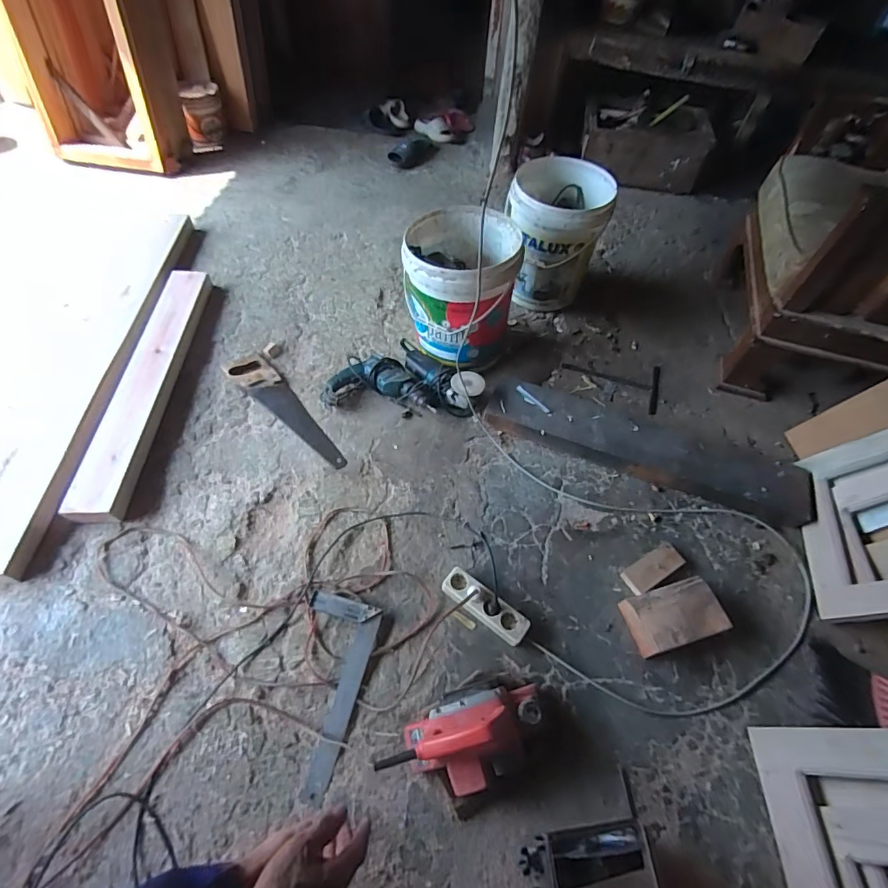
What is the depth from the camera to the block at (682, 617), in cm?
100.2
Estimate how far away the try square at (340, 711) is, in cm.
92.6
